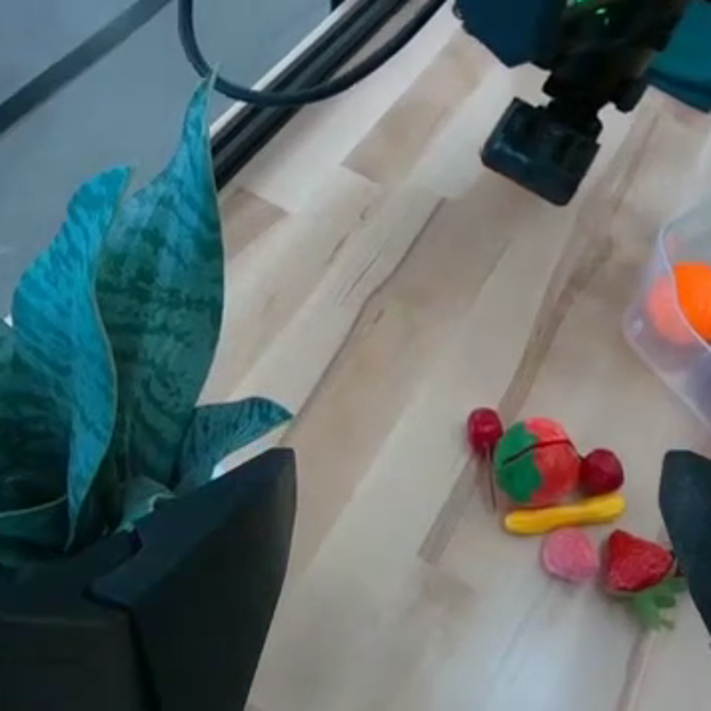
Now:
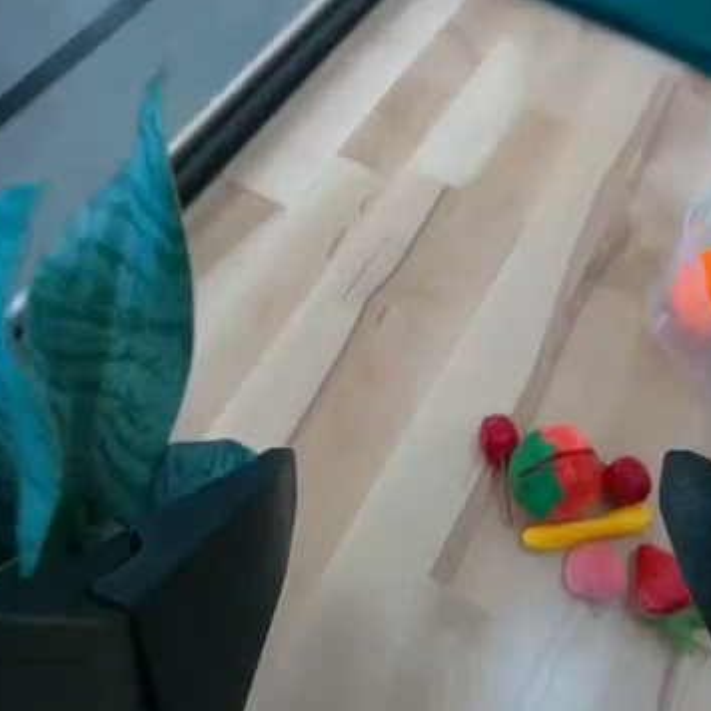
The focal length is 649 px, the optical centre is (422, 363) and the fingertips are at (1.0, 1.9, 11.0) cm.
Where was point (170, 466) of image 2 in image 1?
[198, 426]
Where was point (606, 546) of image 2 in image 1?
[581, 530]
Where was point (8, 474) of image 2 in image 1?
[53, 427]
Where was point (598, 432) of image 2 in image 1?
[576, 425]
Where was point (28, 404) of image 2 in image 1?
[94, 359]
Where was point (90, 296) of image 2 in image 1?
[135, 275]
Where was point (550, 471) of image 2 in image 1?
[530, 459]
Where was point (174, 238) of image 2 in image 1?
[211, 227]
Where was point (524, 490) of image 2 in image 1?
[506, 477]
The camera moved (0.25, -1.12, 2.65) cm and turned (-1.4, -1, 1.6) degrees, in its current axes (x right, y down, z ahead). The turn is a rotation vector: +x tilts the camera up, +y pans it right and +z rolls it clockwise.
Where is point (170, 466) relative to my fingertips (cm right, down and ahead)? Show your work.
Match in image 1: (198, 426)
Lens distortion: small
Corrected for the turn = (198, 426) rotated by (1.4, 1, -1.6) degrees = (213, 416)
Parallax in y = 416 - 466 = -50 px
Pixels from centre = 416 - 363 = 53 px
Depth = (focal length * move down - pixels from centre * move ahead) / parallax = (649 * (-1.12) - 53 * 2.65) / (-50) = (-726.88 - 140.45) / (-50) = -867.33 / (-50) = 17.3 cm
Right of the camera = (x - centre x) * depth / focal length = (170 - 422) * 17.3 / 649 = -6.7 cm
Down from the camera = (y - centre y) * depth / focal length = (466 - 363) * 17.3 / 649 = 2.7 cm
From the fingertips = (right, down, depth) - fingertips = (-6.7, 2.7, 17.3) - (1.0, 1.9, 11.0) = (-7.7, 0.8, 6.3) cm
Would closing now pinch that exact spot? no
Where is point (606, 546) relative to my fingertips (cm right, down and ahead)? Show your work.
Match in image 1: (581, 530)
Lens distortion: small
Corrected for the turn = (581, 530) rotated by (1.4, 1, -1.6) degrees = (596, 509)
Parallax in y = 509 - 546 = -37 px
Pixels from centre = 509 - 363 = 146 px
Depth = (focal length * move down - pixels from centre * move ahead) / parallax = (649 * (-1.12) - 146 * 2.65) / (-37) = (-726.88 - 386.9) / (-37) = -1113.78 / (-37) = 30.1 cm
Right of the camera = (x - centre x) * depth / focal length = (606 - 422) * 30.1 / 649 = 8.5 cm
Down from the camera = (y - centre y) * depth / focal length = (546 - 363) * 30.1 / 649 = 8.5 cm
From the fingertips = (right, down, depth) - fingertips = (8.5, 8.5, 30.1) - (1.0, 1.9, 11.0) = (7.5, 6.6, 19.1) cm
Would closing now pinch that exact spot? no
